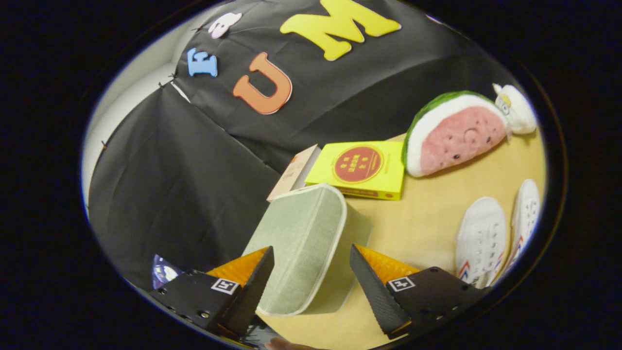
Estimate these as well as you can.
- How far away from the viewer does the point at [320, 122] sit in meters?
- 0.590 m
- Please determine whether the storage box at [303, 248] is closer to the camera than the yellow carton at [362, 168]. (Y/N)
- Y
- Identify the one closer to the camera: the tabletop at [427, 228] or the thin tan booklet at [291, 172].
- the tabletop
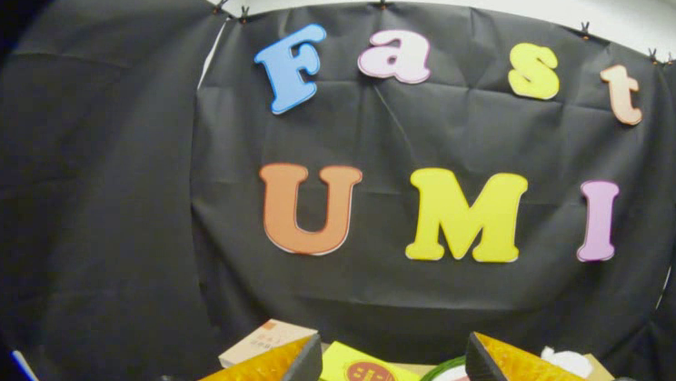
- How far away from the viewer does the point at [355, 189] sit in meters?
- 0.812 m
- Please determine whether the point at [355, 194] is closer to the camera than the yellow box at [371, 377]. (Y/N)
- N
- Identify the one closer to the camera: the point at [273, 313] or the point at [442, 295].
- the point at [442, 295]
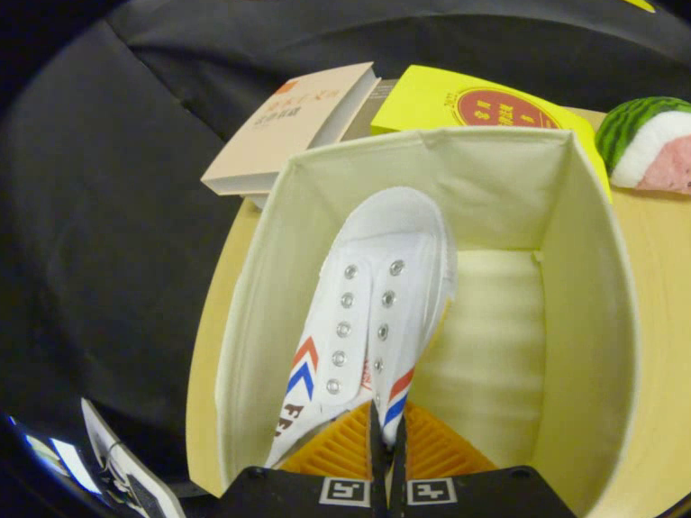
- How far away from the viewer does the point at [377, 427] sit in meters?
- 0.101 m
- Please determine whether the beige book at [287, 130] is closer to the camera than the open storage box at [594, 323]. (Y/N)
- N
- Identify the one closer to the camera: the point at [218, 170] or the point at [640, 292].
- the point at [640, 292]
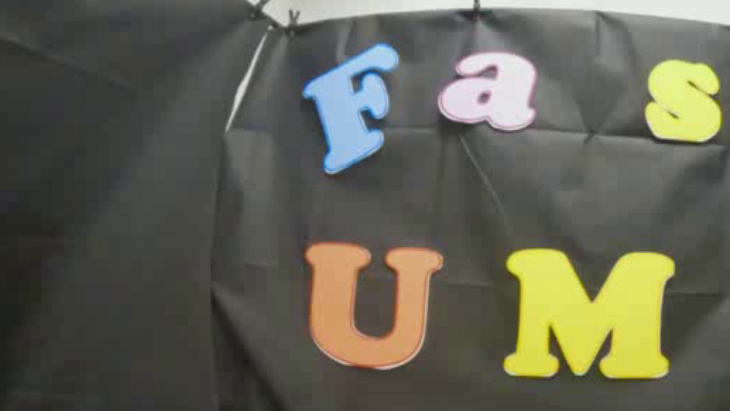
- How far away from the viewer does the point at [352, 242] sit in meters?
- 1.024 m
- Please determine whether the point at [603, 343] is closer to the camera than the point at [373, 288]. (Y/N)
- Y
